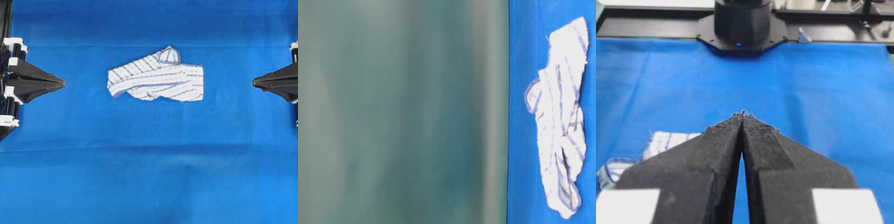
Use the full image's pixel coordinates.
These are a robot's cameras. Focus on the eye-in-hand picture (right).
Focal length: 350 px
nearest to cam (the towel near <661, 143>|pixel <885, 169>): Pixel <885, 169>.
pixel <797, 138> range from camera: 53.6 centimeters.
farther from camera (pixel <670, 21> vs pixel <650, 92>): Pixel <670, 21>.
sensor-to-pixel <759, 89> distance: 64.8 centimeters.
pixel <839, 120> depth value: 57.5 centimeters.
